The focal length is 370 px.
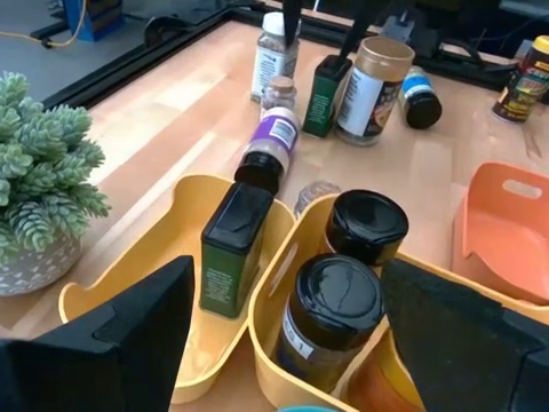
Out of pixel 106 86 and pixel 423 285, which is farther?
pixel 106 86

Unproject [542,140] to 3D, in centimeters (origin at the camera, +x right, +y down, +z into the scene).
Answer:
(37.4, -9.2, 54.7)

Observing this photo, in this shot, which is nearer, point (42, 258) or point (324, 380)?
point (324, 380)

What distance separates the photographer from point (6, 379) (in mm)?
35

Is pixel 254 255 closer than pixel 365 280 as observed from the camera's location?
No

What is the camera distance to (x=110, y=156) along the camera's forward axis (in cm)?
38.3

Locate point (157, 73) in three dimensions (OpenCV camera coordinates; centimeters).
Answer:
(-17.0, -19.2, 52.5)

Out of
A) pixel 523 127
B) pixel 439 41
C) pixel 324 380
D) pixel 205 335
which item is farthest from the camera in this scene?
pixel 439 41

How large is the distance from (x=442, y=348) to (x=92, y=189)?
0.732 ft

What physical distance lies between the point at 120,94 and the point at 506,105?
1.803 feet

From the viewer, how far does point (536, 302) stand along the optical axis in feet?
0.85

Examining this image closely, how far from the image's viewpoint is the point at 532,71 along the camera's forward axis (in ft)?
1.74

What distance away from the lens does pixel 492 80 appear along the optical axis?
0.65 metres

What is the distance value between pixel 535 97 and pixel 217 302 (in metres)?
0.54

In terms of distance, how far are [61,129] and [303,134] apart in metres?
0.31

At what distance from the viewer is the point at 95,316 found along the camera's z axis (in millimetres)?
66

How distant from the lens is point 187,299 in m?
0.09

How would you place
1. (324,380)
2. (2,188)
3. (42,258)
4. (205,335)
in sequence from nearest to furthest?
(2,188), (324,380), (42,258), (205,335)

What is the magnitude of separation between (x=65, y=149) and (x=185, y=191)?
9.2 cm

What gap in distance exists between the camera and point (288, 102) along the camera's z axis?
435mm

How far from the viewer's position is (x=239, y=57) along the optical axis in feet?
1.97

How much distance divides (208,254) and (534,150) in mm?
502

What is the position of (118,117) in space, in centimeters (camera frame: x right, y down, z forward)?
(-18.9, -10.7, 43.5)
